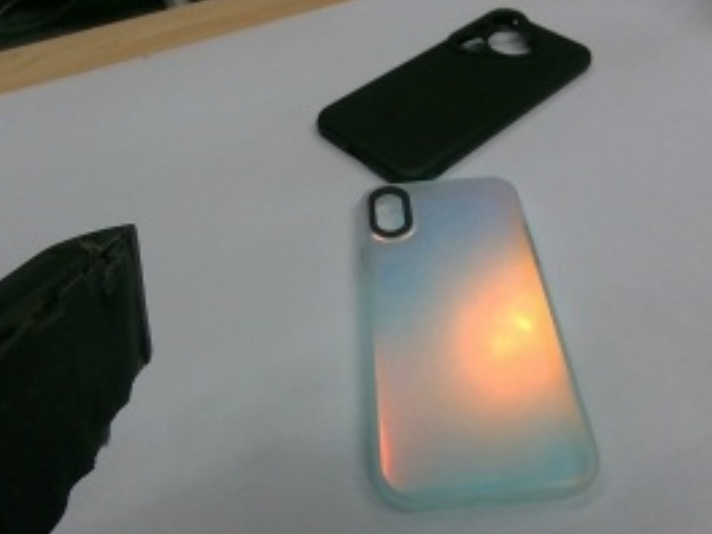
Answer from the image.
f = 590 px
<question>Estimate the distance from the camera to the phone at pixel 481,438. In inches, please. Just the number.</question>
<answer>8.1</answer>
<question>Does the phone at pixel 481,438 fit in 2 in of space side to side? Return a boolean.</question>
<answer>false</answer>
